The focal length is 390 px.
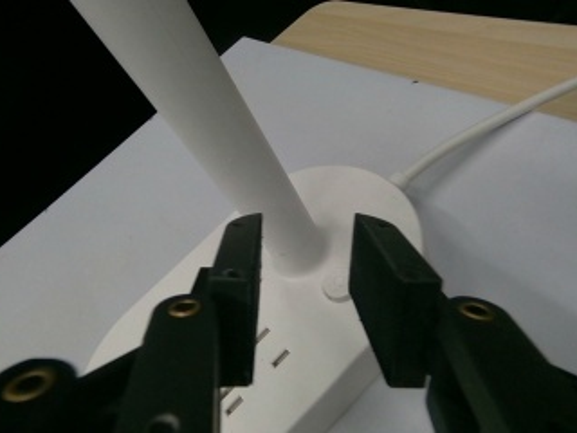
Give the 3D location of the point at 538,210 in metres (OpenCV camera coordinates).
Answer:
(0.110, -0.003, 0.179)

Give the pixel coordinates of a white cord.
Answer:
(518, 114)

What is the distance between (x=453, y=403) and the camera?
0.066 m

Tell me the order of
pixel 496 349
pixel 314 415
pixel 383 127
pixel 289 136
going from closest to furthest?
1. pixel 496 349
2. pixel 314 415
3. pixel 383 127
4. pixel 289 136

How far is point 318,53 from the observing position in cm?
35.8

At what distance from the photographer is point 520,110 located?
20.9 centimetres

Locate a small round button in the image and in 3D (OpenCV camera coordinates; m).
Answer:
(336, 287), at (0.019, 0.028, 0.156)

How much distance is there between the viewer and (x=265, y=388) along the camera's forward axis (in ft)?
0.476

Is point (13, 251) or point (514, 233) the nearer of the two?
point (514, 233)

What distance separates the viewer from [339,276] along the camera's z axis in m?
0.159

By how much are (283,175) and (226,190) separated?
21mm

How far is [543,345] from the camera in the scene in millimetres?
148

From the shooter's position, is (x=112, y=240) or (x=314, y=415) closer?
(x=314, y=415)

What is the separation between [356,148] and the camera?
0.797 ft

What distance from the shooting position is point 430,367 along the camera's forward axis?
0.075 metres

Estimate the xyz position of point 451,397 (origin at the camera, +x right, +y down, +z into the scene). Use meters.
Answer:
(0.027, 0.030, 0.067)

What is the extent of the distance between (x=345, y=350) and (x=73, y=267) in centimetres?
22.7

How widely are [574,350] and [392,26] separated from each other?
0.289 meters

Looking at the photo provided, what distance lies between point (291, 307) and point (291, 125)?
15.8 centimetres
